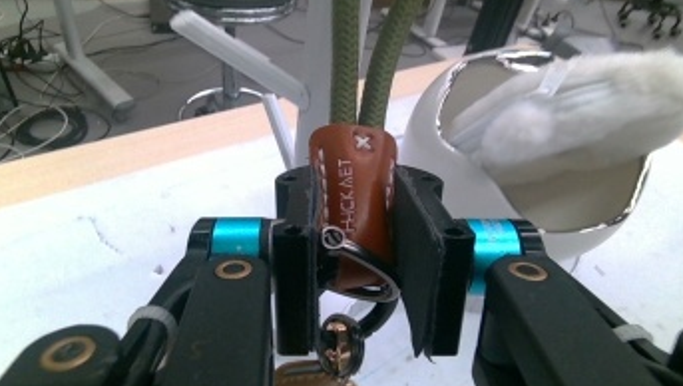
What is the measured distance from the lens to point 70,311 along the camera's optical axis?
0.220 meters

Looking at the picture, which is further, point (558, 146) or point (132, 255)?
point (132, 255)

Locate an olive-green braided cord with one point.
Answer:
(347,42)

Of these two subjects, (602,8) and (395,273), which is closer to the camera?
(395,273)

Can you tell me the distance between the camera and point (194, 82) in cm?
165.0

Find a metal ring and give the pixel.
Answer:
(363, 311)

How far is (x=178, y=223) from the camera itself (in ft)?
0.912

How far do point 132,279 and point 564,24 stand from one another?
10.033 feet

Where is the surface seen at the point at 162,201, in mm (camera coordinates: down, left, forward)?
(6, 123, 290)

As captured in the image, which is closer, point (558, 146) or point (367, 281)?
point (367, 281)

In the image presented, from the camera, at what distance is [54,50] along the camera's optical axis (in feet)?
5.270

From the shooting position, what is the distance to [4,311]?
21.4 cm

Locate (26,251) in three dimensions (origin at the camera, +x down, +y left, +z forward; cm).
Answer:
(3.5, 18.6, 24.2)

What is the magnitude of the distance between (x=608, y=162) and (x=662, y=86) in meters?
0.043

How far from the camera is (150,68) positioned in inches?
66.05

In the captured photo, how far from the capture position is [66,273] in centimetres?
23.6

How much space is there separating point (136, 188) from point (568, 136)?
26.4cm

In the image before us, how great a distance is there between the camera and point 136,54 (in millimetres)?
1751

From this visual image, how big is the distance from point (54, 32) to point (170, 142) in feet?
6.016
